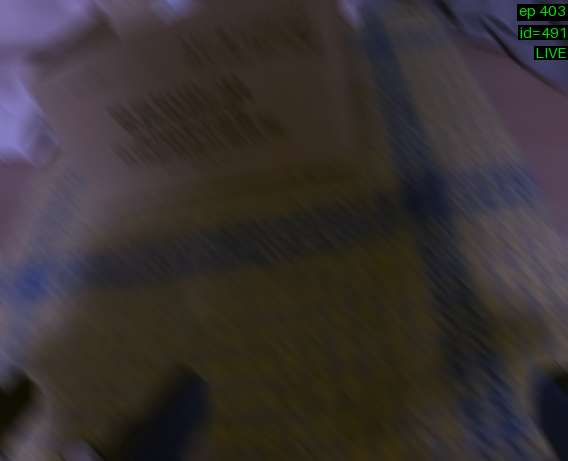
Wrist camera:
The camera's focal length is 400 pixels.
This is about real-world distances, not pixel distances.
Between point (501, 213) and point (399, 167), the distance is 85 mm.
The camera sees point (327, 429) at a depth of 187 mm.
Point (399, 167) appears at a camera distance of 292 mm.
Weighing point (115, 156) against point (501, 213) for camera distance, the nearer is point (501, 213).
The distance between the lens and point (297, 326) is 230 mm.
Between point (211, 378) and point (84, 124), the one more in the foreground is point (211, 378).
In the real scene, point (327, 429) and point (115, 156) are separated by 251 mm, point to point.
